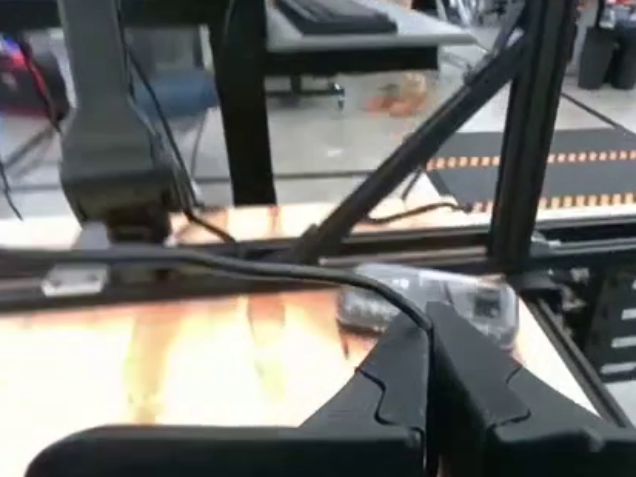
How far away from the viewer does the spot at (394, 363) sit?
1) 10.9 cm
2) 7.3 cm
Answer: 2
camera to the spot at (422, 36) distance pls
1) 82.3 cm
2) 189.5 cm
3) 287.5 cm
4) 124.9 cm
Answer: 1
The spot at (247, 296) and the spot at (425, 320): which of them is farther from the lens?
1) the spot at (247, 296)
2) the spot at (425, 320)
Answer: 1
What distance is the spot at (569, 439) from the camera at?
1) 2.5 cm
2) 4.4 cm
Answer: 2
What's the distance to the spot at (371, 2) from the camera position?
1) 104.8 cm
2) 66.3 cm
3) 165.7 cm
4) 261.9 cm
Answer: 1
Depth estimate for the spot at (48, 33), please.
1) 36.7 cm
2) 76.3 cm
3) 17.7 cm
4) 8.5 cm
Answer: 2
